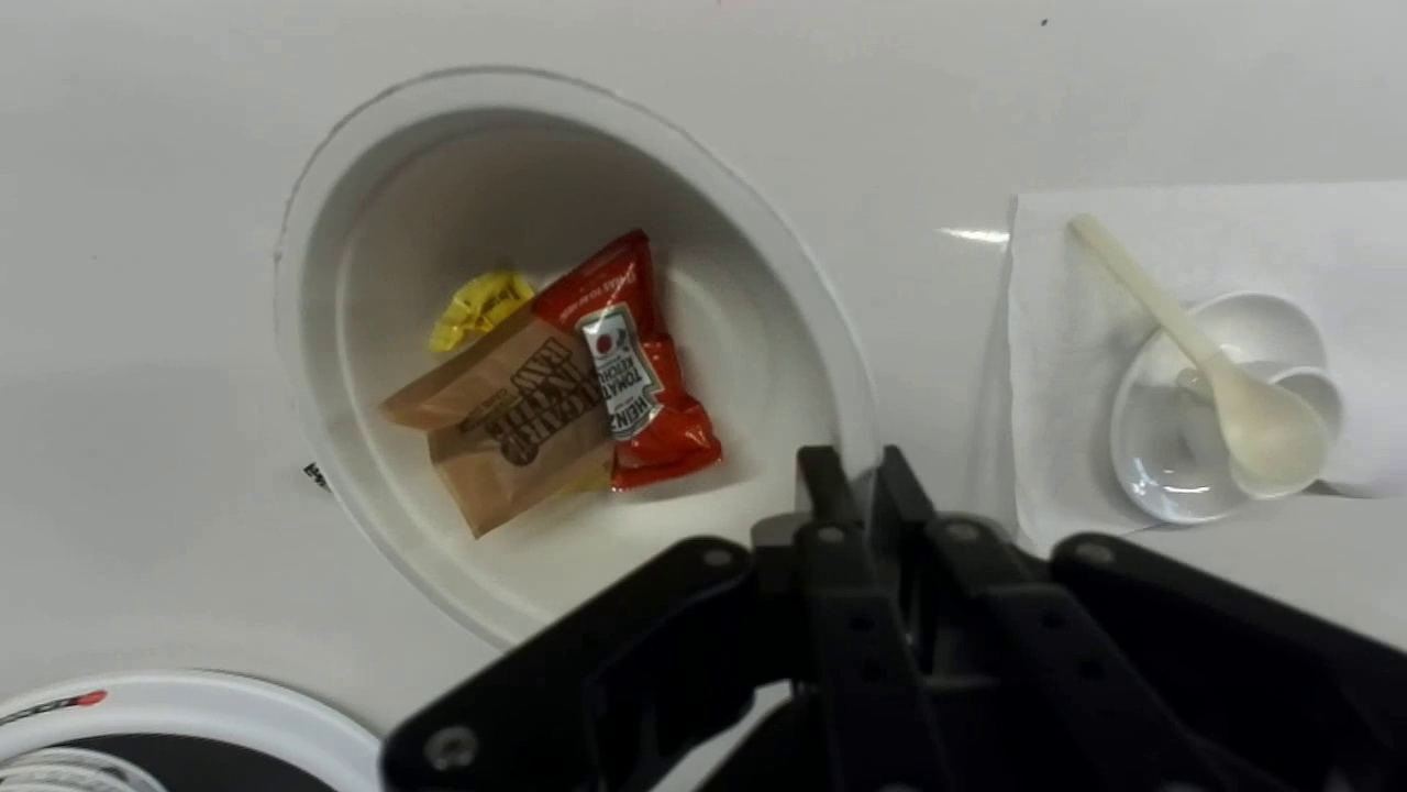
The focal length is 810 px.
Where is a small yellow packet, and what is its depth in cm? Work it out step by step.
Location: (496, 293)
Edges: (428, 343), (520, 276)
Size in the image = sqrt((520 - 428)^2 + (343 - 276)^2) = 114 px
Real size: about 3.3 cm
Depth = focal length * real size / size in the image = 810 * 3.3 / 114 = 23.4 cm
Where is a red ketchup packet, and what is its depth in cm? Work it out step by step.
Location: (598, 304)
Edges: (585, 261), (663, 480)
Size in the image = sqrt((663 - 585)^2 + (480 - 261)^2) = 232 px
Real size: about 6.8 cm
Depth = focal length * real size / size in the image = 810 * 6.8 / 232 = 23.7 cm
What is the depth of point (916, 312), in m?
0.36
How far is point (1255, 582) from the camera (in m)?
0.44
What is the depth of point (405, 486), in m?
0.23
